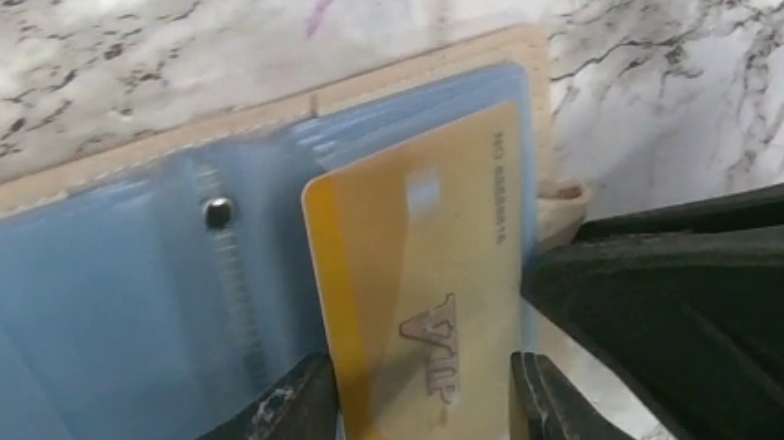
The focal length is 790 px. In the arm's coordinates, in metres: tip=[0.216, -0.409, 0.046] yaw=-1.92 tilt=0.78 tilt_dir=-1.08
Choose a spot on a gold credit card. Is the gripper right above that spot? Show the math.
Gold credit card: at (412, 214)
Where the gripper would land: (393, 346)
Gap right in the image ≈ 0.004 m
Gap up in the image ≈ 0.027 m
Image right, in the arm's axes = (cos(yaw), sin(yaw)) = (cos(-1.92), sin(-1.92)) = (-0.342, -0.940)
Image up, in the arm's axes = (-sin(yaw), cos(yaw)) = (0.940, -0.342)
Move = gap right × image right + gap up × image up = 0.004 × (-0.342, -0.940) + 0.027 × (0.940, -0.342) = (0.024, -0.013) m
New position = tip + move = (0.216, -0.409) + (0.024, -0.013) = (0.240, -0.422) m
Distance to move = √(0.024² + (-0.013)²) = 0.027 m
Lined up (within 0.02 m)? 0.027 ≥ 0.02, so no
